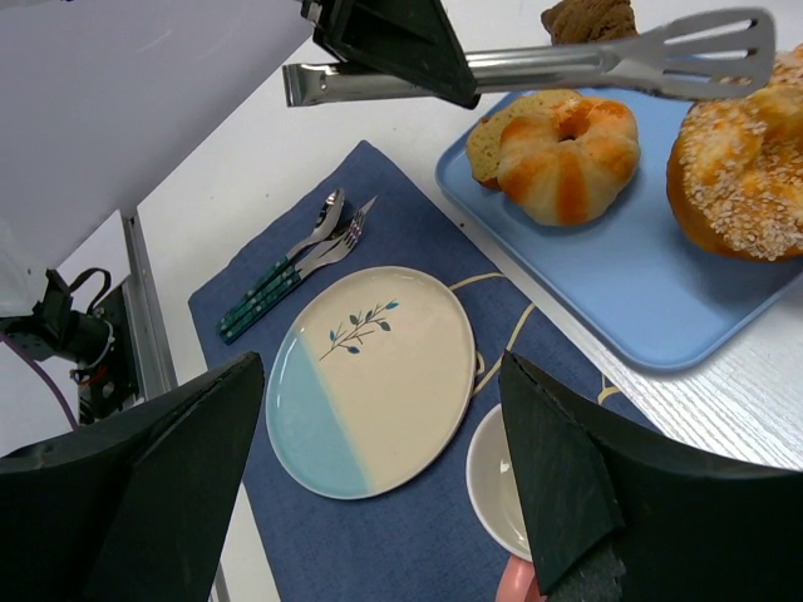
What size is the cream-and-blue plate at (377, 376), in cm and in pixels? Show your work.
Physical size ≈ 20.8 cm
Edges: (315, 493), (425, 273)
Size in pixels = √((425 − 315)² + (493 − 273)²) = 246 px
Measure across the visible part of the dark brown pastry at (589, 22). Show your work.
Physical size ≈ 8.5 cm
Edges: (542, 22), (635, 22)
Size in pixels = 635 − 542 = 93 px
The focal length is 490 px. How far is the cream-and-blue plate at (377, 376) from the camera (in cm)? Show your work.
Depth = focal length × physical size / size in pixels = 490 × 20.8 / 246 = 41.4 cm
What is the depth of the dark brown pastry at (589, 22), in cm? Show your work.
Depth = focal length × physical size / size in pixels = 490 × 8.5 / 93 = 44.8 cm
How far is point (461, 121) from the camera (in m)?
0.520
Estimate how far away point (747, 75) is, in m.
0.245
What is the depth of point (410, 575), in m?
0.341
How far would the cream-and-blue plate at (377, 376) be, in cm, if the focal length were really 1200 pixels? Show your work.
Depth = focal length × physical size / size in pixels = 1200 × 20.8 / 246 = 101.5 cm
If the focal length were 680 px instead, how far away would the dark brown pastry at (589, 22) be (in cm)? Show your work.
Depth = focal length × physical size / size in pixels = 680 × 8.5 / 93 = 62.2 cm
